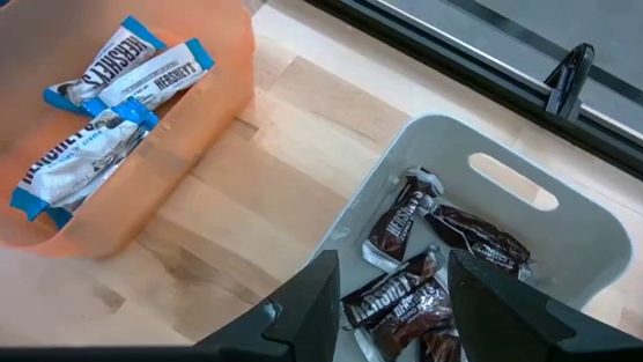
1. Right or left: which direction should I push the orange tray near [60, 30] to widen its gap from the photo's centre line?
A: left B: right
A
2. If the camera rolled a full turn around its lens axis, which side of the image would the orange tray near [60, 30] be on, left or right?
A: left B: right
A
3. To push the dark brown candy near [441, 351] off the nearer of the photo's left and right edges, which side of it do I poke, right or left?
A: left B: right
A
4. Which direction of camera yaw, right or left, would take the dark brown candy near [441, 351] farther from the middle of the image?
A: right B: left
B
